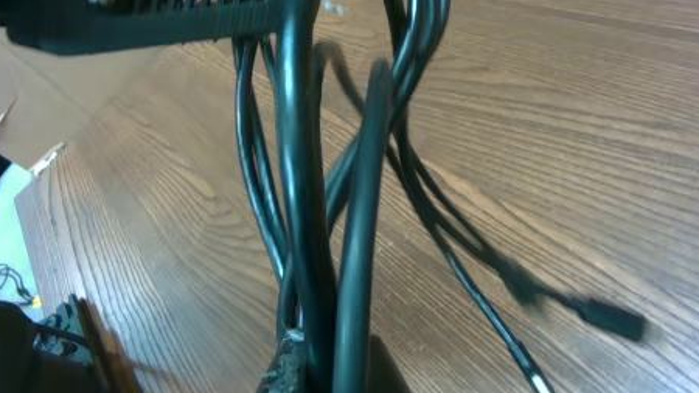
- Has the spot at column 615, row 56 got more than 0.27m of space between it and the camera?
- yes
